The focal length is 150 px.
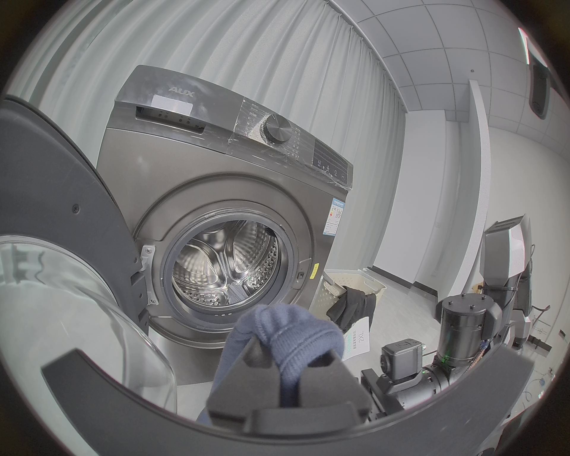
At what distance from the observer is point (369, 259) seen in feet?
6.928

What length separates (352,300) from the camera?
0.641 meters

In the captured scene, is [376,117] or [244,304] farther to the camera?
[376,117]

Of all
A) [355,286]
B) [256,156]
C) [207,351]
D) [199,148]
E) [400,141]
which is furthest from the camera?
[400,141]

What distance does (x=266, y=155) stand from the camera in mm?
286

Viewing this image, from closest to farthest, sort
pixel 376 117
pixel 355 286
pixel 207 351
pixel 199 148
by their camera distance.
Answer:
pixel 199 148
pixel 207 351
pixel 355 286
pixel 376 117

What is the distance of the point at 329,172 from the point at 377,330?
115.9cm

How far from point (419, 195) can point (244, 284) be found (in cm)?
254.0

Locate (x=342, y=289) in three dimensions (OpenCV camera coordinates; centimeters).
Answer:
(27.9, 30.6, 68.8)

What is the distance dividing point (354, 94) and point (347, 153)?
0.642 metres

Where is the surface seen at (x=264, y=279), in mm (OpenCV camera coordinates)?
(-70, 179, 506)

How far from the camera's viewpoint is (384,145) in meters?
1.573

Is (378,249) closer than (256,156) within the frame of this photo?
No

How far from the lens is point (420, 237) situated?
5.779 feet

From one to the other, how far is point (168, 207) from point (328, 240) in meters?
0.425

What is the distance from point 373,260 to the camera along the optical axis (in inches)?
87.25

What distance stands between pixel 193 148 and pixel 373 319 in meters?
1.454

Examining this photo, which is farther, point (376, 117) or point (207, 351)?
point (376, 117)

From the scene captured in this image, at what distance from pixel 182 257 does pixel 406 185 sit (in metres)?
2.758

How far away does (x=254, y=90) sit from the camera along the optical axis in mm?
673

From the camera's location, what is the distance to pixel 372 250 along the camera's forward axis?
207.7cm

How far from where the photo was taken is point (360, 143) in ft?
4.285

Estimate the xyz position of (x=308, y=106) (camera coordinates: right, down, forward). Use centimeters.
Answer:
(16.6, -85.7, 92.1)
